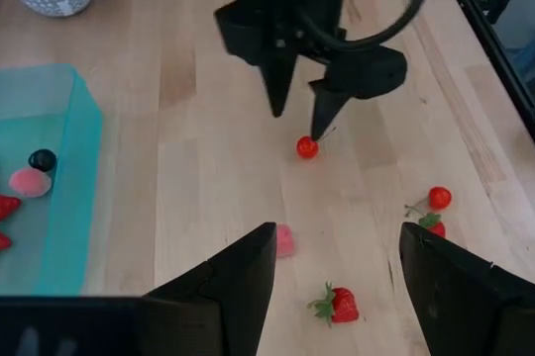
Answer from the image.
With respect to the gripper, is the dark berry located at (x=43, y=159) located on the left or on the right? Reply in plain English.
The dark berry located at (x=43, y=159) is positioned to the gripper's left.

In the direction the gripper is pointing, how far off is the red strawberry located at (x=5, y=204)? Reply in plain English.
Along the tool axis, the red strawberry located at (x=5, y=204) sits beyond the tool tip by 204 mm.

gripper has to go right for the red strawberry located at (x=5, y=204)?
no

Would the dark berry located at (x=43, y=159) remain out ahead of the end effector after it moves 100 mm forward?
yes

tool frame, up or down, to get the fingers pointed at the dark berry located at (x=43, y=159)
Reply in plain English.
To aim directly at the dark berry located at (x=43, y=159), the end effector must shift, in its own frame, down.

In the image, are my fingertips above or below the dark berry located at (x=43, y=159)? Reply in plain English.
The fingertips appear below the dark berry located at (x=43, y=159) in the image.

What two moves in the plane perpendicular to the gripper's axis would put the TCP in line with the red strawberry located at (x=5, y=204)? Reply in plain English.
Aligning the claw with the red strawberry located at (x=5, y=204) in gripper coordinates takes 328 mm left and 79 mm down.

